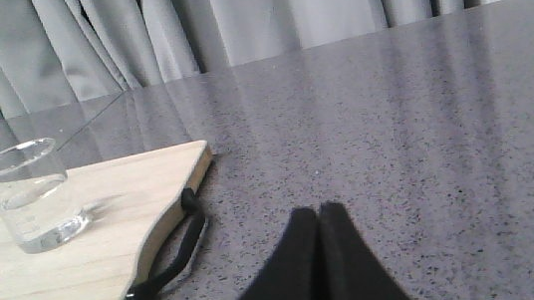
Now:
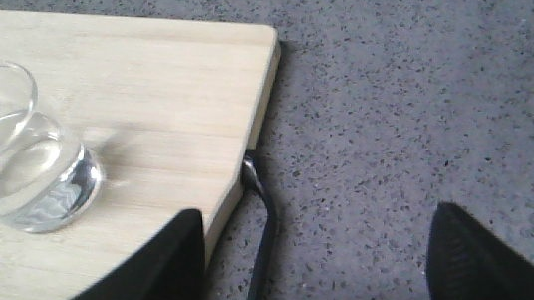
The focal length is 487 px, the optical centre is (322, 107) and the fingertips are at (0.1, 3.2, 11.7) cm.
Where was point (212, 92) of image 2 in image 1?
[164, 172]
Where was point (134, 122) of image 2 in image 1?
[116, 194]
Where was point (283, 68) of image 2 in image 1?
[216, 163]
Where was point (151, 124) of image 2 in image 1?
[125, 193]
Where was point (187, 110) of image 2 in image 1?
[148, 182]
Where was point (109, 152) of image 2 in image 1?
[96, 210]
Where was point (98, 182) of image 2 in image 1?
[85, 223]
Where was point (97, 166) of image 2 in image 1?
[86, 217]
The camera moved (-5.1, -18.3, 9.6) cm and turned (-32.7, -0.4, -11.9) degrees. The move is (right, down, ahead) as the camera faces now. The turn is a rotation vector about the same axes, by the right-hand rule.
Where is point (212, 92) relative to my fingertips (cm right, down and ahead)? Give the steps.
Match in image 1: (164, 172)
Lens distortion: small
Without the rotation = (164, 172) rotated by (32.7, 0.4, 11.9) degrees = (170, -159)
Parallax in y = -159 - 92 = -251 px
Pixels from centre = -159 - 107 = -266 px
Depth = (focal length * move down - pixels from centre * move ahead) / parallax = (487 * (-18.3) - (-266) * 9.6) / (-251) = (-8912.1 - (-2553.6)) / (-251) = -6358.5 / (-251) = 25.3 cm
Right of the camera = (x - centre x) * depth / focal length = (212 - 322) * 25.3 / 487 = -5.7 cm
Down from the camera = (y - centre y) * depth / focal length = (92 - 107) * 25.3 / 487 = -0.8 cm
Offset = (right, down, depth) - fingertips = (-5.7, -0.8, 25.3) - (0.1, 3.2, 11.7) = (-5.8, -4.0, 13.6) cm
If I closed now, would that point be between the fingertips? no
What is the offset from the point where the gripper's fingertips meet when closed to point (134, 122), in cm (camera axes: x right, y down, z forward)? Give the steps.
Match in image 1: (116, 194)
Lens distortion: small
Without the rotation = (116, 194) rotated by (32.7, 0.4, 11.9) degrees = (118, -144)
Parallax in y = -144 - 122 = -266 px
Pixels from centre = -144 - 107 = -251 px
Depth = (focal length * move down - pixels from centre * move ahead) / parallax = (487 * (-18.3) - (-251) * 9.6) / (-266) = (-8912.1 - (-2409.6)) / (-266) = -6502.5 / (-266) = 24.4 cm
Right of the camera = (x - centre x) * depth / focal length = (134 - 322) * 24.4 / 487 = -9.4 cm
Down from the camera = (y - centre y) * depth / focal length = (122 - 107) * 24.4 / 487 = 0.8 cm
Offset = (right, down, depth) - fingertips = (-9.4, 0.8, 24.4) - (0.1, 3.2, 11.7) = (-9.5, -2.4, 12.7) cm
If I closed now, would that point be between the fingertips? no
